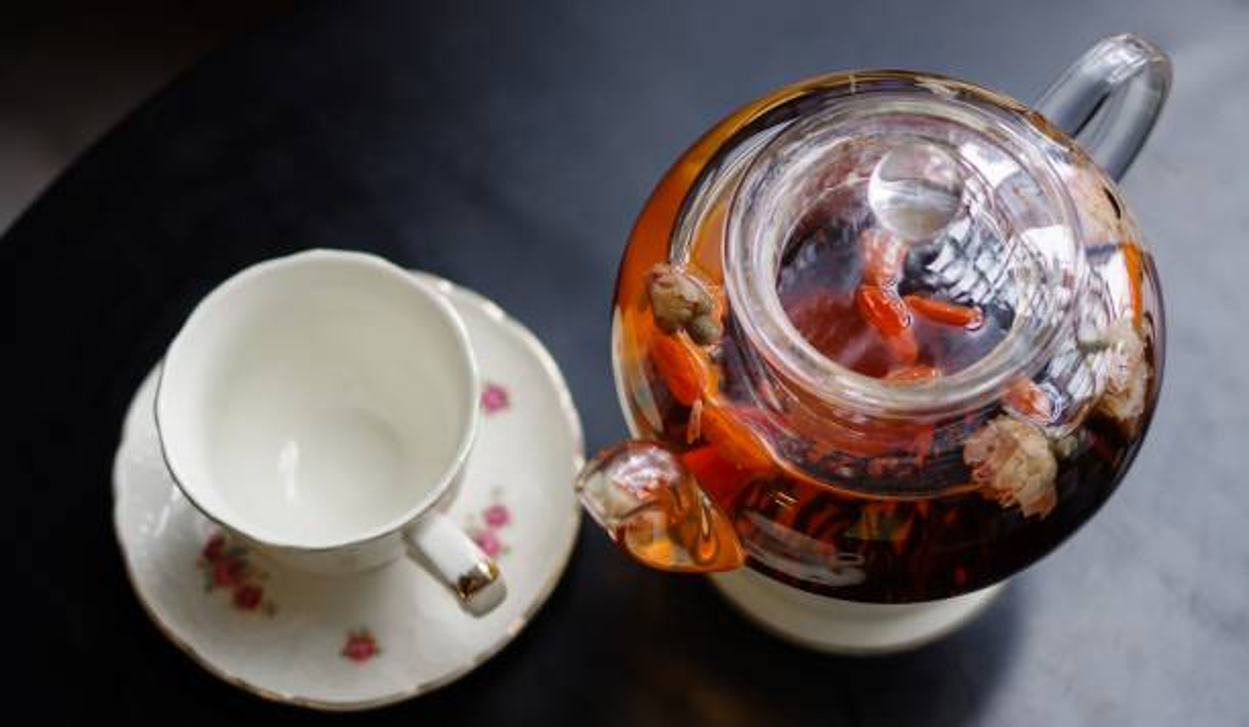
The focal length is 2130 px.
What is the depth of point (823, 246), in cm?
53.5
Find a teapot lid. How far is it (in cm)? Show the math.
Location: (909, 235)
Opposite edges: (729, 223), (1080, 256)
Apparent size = √((1080 − 729)² + (256 − 223)²) = 353 px
True size ≈ 8.8 cm
Depth = focal length × true size / apparent size = 2130 × 8.8 / 353 = 53.1 cm
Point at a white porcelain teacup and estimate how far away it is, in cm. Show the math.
Location: (327, 419)
Opposite edges: (213, 293), (498, 599)
Apparent size = √((498 − 213)² + (599 − 293)²) = 418 px
True size ≈ 12.1 cm
Depth = focal length × true size / apparent size = 2130 × 12.1 / 418 = 61.7 cm
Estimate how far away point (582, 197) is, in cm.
67.8
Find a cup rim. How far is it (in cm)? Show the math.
Location: (447, 468)
Opposite edges: (158, 391), (480, 407)
Apparent size = √((480 − 158)² + (407 − 391)²) = 322 px
True size ≈ 8.7 cm
Depth = focal length × true size / apparent size = 2130 × 8.7 / 322 = 57.5 cm
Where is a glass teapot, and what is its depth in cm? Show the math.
Location: (888, 331)
Opposite edges: (619, 544), (1170, 78)
Apparent size = √((1170 − 619)² + (544 − 78)²) = 722 px
True size ≈ 18.0 cm
Depth = focal length × true size / apparent size = 2130 × 18.0 / 722 = 53.1 cm
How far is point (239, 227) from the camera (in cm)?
67.5
